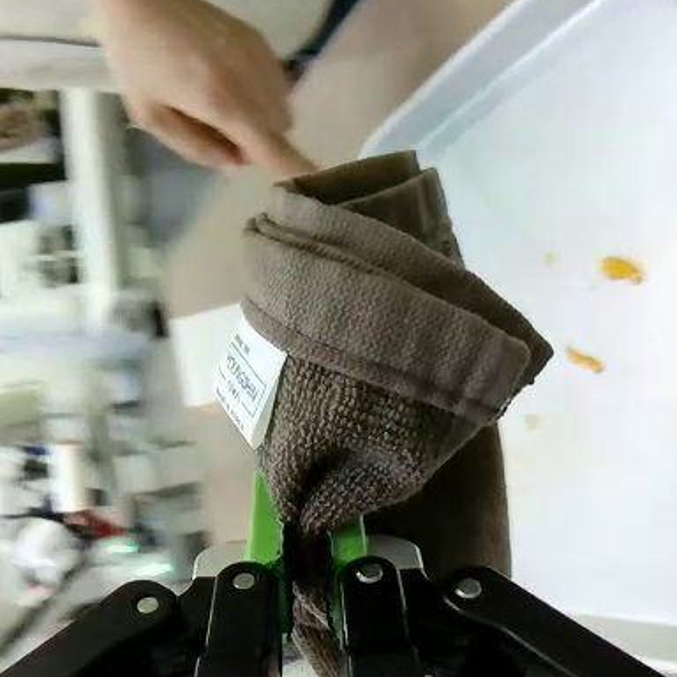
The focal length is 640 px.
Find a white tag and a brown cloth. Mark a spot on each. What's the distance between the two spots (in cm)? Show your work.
White tag: at (249, 371), depth ≈ 12.2 cm
Brown cloth: at (409, 360), depth ≈ 11.0 cm
Difference in the image plane ≈ 2.8 cm
Depth difference = 12.2 - 11.0 = 1.2 cm
Total distance = √(difference in the image plane² + depth difference²) = √(2.8² + 1.2²) = 3.0 cm
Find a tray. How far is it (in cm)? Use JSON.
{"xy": [589, 133], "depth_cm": 30.1}
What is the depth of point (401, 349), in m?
0.109
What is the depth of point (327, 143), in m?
0.566
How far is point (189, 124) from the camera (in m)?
0.337
